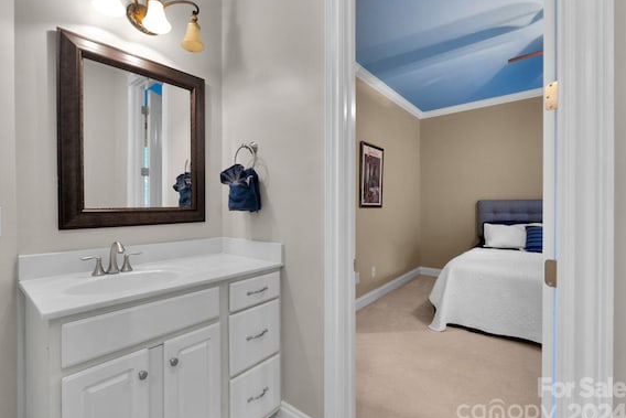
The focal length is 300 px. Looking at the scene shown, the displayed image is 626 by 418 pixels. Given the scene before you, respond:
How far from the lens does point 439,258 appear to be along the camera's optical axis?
197 inches

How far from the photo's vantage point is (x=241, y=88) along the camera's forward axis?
189 cm

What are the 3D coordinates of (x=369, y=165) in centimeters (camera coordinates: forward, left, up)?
(374, -69, 54)

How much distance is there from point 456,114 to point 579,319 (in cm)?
474

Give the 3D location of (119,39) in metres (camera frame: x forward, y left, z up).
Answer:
(1.53, 1.04, 0.91)

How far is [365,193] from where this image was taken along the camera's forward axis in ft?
12.0

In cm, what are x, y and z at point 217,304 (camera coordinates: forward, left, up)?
(134, 44, -44)

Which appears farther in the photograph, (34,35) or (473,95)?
(473,95)

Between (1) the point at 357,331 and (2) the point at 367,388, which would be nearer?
(2) the point at 367,388

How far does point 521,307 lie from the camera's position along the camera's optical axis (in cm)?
265

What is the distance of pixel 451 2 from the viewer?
7.78 ft

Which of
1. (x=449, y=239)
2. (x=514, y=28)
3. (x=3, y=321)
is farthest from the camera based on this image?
(x=449, y=239)

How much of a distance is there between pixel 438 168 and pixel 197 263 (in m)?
4.47

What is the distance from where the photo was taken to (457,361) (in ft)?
7.76

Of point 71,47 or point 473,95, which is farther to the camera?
point 473,95

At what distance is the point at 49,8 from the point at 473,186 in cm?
513

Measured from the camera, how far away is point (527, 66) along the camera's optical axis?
139 inches

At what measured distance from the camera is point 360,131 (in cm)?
357

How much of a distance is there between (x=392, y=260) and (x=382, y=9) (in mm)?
3031

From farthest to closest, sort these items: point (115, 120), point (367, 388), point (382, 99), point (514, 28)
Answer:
point (382, 99)
point (514, 28)
point (367, 388)
point (115, 120)

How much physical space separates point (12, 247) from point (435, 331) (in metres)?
3.13

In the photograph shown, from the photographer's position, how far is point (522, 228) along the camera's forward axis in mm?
4050

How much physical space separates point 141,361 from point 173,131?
1290 mm
